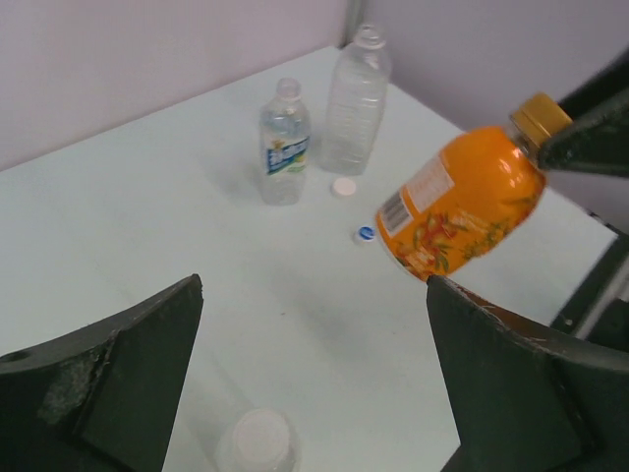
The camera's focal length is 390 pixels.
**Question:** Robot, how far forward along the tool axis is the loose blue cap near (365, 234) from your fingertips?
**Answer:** In the pointing direction, the distance still to close between the jaws and the loose blue cap near (365, 234) is 0.286 meters.

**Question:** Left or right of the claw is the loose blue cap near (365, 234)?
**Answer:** Relative to the gripper, the loose blue cap near (365, 234) is on the right.

